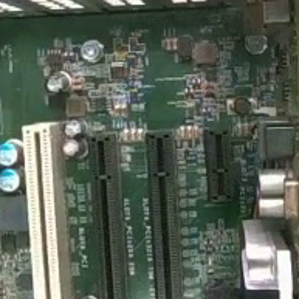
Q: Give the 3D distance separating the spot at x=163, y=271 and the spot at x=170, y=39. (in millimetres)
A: It's about 84 millimetres.
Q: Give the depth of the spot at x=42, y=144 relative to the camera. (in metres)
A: Around 0.212 metres.
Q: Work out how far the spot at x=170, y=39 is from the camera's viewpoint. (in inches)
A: It's 8.5 inches away.
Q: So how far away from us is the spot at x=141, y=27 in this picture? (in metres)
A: Depth: 0.217 metres.
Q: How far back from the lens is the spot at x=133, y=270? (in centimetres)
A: Roughly 22.6 centimetres from the viewpoint.
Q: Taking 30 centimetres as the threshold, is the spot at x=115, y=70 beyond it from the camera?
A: no
